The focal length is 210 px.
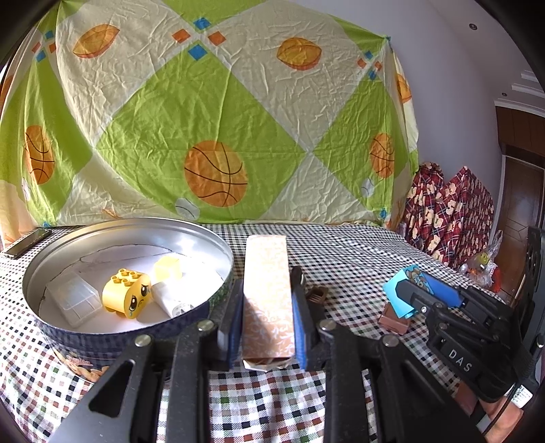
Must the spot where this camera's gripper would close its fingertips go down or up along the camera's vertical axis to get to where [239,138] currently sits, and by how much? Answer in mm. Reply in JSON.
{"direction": "up", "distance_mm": 258}

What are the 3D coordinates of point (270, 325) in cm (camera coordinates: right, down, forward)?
(0.2, 4.5, 9.6)

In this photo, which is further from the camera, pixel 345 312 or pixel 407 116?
pixel 407 116

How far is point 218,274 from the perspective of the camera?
0.961 ft

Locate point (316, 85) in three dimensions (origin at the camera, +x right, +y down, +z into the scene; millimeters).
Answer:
(141, -412, 465)

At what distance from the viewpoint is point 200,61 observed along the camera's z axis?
0.347 m

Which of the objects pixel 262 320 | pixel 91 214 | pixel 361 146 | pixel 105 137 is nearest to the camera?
pixel 262 320

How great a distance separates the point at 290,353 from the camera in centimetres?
8.6

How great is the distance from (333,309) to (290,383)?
0.132 metres

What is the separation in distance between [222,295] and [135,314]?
0.111 meters

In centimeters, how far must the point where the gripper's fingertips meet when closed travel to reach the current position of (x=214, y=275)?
17.8

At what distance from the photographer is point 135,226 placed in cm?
30.6

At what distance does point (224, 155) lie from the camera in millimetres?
459

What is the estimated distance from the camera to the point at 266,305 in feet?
0.336

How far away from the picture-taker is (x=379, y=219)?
2.232 ft

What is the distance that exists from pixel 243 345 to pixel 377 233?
2.021 feet

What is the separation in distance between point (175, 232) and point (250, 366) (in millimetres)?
275

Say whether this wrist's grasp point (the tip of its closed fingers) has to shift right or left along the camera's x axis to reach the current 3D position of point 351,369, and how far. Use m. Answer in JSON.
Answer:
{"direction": "right", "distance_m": 0.028}

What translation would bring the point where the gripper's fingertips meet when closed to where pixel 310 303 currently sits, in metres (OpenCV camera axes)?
(0.022, 0.000, -0.033)

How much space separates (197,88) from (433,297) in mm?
544

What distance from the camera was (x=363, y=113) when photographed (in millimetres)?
541

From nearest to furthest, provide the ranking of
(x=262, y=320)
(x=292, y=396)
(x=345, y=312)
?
(x=262, y=320), (x=292, y=396), (x=345, y=312)

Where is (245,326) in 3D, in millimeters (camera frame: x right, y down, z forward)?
(-10, 46, 96)

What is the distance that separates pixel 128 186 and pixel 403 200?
0.983m

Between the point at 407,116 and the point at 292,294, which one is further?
the point at 407,116

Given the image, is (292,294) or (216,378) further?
(216,378)

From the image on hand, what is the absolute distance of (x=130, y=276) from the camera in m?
0.188
